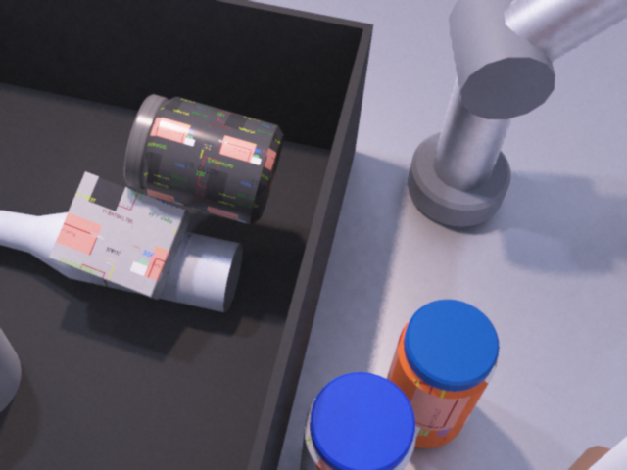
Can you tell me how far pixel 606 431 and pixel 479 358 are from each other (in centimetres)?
19.1

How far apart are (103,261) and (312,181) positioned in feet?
0.759

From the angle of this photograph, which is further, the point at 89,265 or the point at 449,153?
the point at 449,153

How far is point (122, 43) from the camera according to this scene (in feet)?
2.512

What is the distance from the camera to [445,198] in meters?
0.767

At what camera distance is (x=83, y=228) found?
667 mm

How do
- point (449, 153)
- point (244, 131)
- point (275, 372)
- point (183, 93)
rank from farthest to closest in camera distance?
1. point (183, 93)
2. point (449, 153)
3. point (244, 131)
4. point (275, 372)

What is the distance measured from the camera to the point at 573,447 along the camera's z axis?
0.685 meters

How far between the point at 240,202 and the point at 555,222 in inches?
12.89

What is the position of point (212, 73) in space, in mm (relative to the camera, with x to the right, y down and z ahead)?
(-93, -148, 774)

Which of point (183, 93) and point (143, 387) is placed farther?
point (183, 93)

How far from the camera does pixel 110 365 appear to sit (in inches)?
27.59

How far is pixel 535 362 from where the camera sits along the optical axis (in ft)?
2.373

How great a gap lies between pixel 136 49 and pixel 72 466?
1.207 feet

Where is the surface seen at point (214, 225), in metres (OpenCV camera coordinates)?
(-0.092, -0.009, 0.778)

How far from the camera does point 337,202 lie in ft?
2.337

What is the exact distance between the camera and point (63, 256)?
0.664 metres

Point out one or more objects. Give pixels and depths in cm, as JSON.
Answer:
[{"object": "box", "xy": [120, 235], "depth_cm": 66.5}, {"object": "jar", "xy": [359, 426], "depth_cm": 55.0}]
